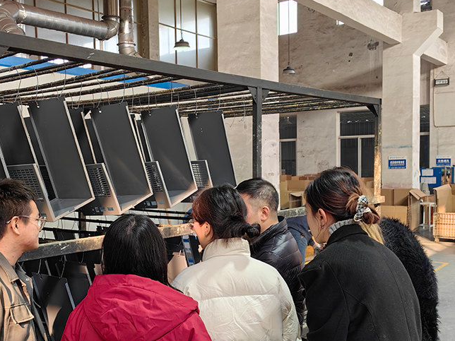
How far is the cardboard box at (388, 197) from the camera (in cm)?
1127.3
